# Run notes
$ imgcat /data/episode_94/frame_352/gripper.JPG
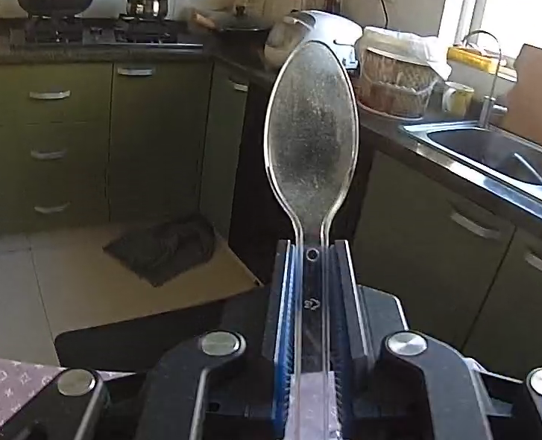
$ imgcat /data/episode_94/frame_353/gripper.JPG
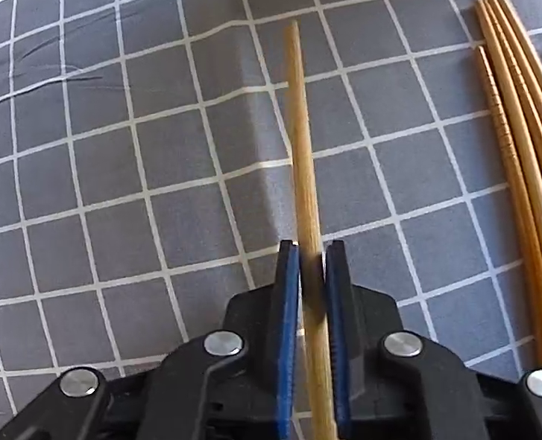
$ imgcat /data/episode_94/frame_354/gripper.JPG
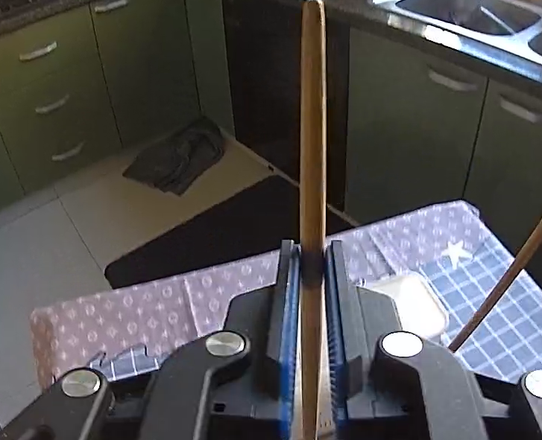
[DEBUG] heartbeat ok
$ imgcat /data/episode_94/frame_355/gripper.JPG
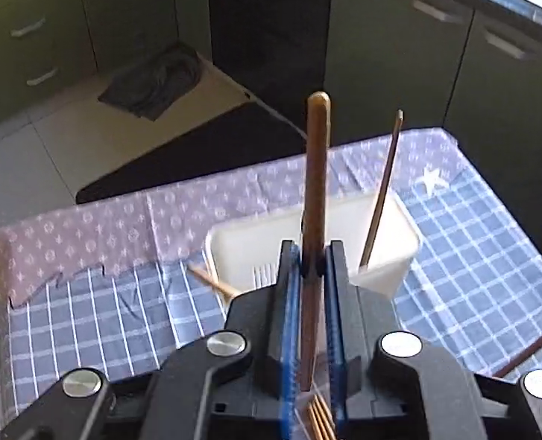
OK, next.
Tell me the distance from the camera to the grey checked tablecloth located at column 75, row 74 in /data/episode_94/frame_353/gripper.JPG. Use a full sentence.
The grey checked tablecloth located at column 75, row 74 in /data/episode_94/frame_353/gripper.JPG appears at a camera distance of 0.16 m.
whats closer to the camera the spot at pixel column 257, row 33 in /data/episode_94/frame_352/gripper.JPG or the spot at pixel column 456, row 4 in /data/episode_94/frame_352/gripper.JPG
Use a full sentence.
Looking at the spot at pixel column 257, row 33 in /data/episode_94/frame_352/gripper.JPG and the spot at pixel column 456, row 4 in /data/episode_94/frame_352/gripper.JPG, what sits nearer the lens is the spot at pixel column 456, row 4 in /data/episode_94/frame_352/gripper.JPG.
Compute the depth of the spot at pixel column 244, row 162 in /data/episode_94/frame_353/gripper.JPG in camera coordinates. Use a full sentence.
The camera depth at the spot at pixel column 244, row 162 in /data/episode_94/frame_353/gripper.JPG is 0.15 m.
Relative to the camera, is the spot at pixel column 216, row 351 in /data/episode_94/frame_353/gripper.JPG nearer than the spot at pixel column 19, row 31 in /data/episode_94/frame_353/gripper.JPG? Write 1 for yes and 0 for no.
1
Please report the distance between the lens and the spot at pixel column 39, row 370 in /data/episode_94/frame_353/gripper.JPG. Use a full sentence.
The distance between the lens and the spot at pixel column 39, row 370 in /data/episode_94/frame_353/gripper.JPG is 0.15 m.
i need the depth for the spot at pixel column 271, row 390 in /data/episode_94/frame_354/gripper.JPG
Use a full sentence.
The camera depth at the spot at pixel column 271, row 390 in /data/episode_94/frame_354/gripper.JPG is 0.08 m.
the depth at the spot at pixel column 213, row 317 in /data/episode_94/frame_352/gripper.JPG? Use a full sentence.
The camera sees the spot at pixel column 213, row 317 in /data/episode_94/frame_352/gripper.JPG at a depth of 1.56 m.
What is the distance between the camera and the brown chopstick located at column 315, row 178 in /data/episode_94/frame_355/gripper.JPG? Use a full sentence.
From where the picture was taken, the brown chopstick located at column 315, row 178 in /data/episode_94/frame_355/gripper.JPG is about 0.12 m away.
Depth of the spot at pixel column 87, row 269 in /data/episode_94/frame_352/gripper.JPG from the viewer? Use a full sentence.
The spot at pixel column 87, row 269 in /data/episode_94/frame_352/gripper.JPG is at a depth of 1.66 m.
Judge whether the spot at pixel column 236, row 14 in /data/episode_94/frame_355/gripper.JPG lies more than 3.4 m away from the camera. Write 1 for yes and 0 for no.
0
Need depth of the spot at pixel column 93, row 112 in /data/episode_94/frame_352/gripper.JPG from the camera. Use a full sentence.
From the lens, the spot at pixel column 93, row 112 in /data/episode_94/frame_352/gripper.JPG is about 1.53 m away.
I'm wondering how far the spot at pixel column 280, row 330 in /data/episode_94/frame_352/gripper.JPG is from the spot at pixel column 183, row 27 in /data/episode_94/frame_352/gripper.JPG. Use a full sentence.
In the real scene, the spot at pixel column 183, row 27 in /data/episode_94/frame_352/gripper.JPG and the spot at pixel column 280, row 330 in /data/episode_94/frame_352/gripper.JPG are separated by 1.99 m, point to point.
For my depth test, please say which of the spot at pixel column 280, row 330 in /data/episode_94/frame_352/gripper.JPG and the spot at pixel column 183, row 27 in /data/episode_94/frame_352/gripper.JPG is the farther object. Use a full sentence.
From the camera's viewpoint, the farther of the spot at pixel column 280, row 330 in /data/episode_94/frame_352/gripper.JPG and the spot at pixel column 183, row 27 in /data/episode_94/frame_352/gripper.JPG is the spot at pixel column 183, row 27 in /data/episode_94/frame_352/gripper.JPG.
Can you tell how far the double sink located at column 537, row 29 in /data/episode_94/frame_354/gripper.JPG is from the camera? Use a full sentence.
The double sink located at column 537, row 29 in /data/episode_94/frame_354/gripper.JPG has a depth from the camera of 0.92 m.
